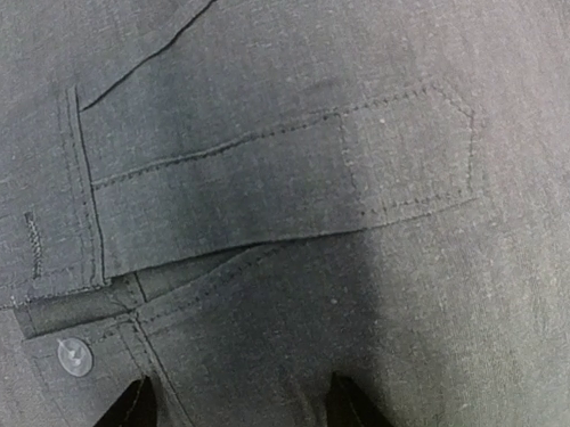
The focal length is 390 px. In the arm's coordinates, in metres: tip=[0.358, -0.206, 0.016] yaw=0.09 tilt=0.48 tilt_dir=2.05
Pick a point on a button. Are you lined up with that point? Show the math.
Button: at (74, 355)
Spot straight below the gripper: (245, 390)
Offset right in the image ~ -0.058 m
Offset up in the image ~ 0.002 m
Image right, in the arm's axes = (cos(yaw), sin(yaw)) = (cos(0.09), sin(0.09)) = (0.996, 0.090)
Image up, in the arm's axes = (-sin(yaw), cos(yaw)) = (-0.090, 0.996)
Move = offset right * image right + offset up * image up = -0.058 * (0.996, 0.090) + 0.002 * (-0.090, 0.996) = (-0.058, -0.003) m
Target = tip + move = (0.358, -0.206) + (-0.058, -0.003) = (0.300, -0.209) m
Length of the move = sqrt((-0.058)**2 + (-0.003)**2) = 0.058 m
Lined up (within 0.02 m)? 0.058 >= 0.02, so no
